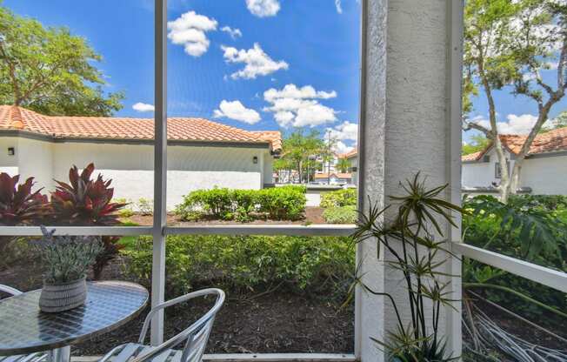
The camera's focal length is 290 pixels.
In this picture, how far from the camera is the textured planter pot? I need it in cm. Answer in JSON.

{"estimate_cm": 83.7}

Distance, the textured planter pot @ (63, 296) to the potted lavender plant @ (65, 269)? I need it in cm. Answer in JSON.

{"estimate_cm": 7.6}

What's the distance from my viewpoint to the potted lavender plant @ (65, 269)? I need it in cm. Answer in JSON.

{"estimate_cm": 84.4}

